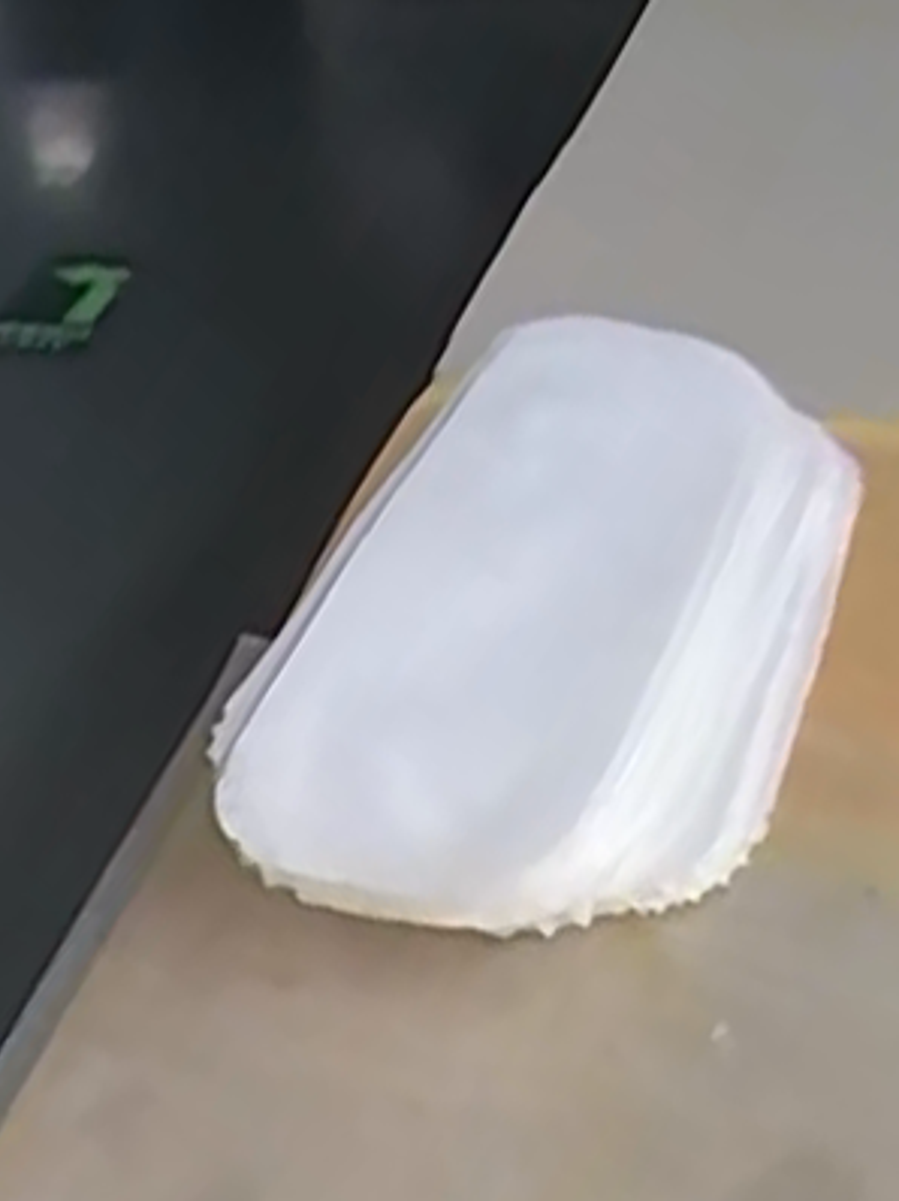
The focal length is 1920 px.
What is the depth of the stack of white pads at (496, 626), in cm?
40.5
